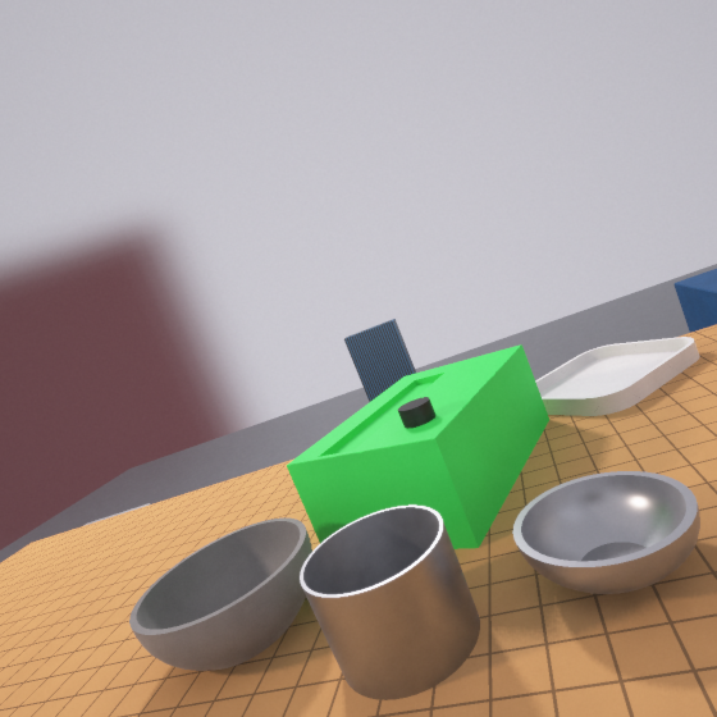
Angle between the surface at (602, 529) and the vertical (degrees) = 55
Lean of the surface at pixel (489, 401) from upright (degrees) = 0
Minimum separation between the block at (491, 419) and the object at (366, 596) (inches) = 1.6
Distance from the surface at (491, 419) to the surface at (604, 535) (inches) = 4.8
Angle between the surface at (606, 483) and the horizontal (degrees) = 81
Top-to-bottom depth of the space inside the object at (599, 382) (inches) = 0.5
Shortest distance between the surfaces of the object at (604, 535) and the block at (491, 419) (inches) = 1.7
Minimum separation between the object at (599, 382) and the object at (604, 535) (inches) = 6.7
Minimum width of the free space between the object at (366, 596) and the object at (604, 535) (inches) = 1.2
